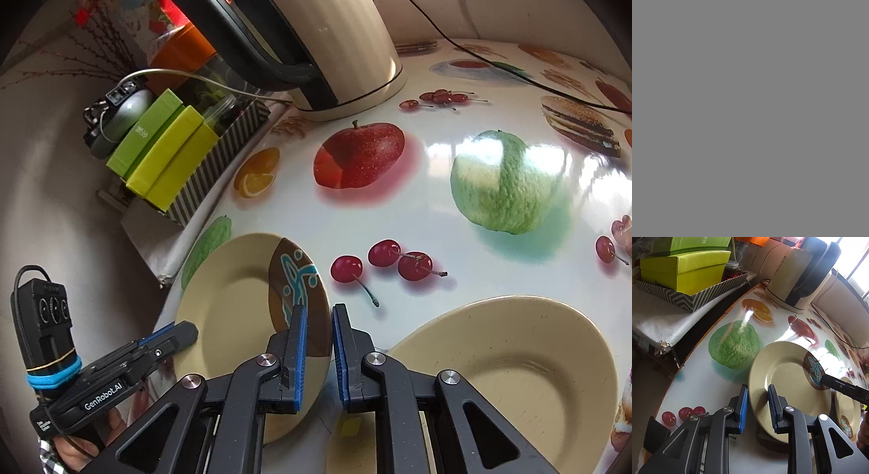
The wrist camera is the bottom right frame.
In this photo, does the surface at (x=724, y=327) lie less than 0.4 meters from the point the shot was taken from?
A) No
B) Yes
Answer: B
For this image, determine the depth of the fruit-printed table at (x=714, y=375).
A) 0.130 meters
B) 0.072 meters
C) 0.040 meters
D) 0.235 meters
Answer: A
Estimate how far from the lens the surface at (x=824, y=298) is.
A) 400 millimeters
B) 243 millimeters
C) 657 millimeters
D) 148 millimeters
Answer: A
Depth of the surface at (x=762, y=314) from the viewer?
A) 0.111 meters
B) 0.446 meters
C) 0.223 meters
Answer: C
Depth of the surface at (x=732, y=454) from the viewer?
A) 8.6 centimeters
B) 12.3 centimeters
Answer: A
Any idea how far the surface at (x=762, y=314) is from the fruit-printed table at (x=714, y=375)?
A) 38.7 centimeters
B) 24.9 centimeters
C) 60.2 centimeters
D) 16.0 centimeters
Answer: D
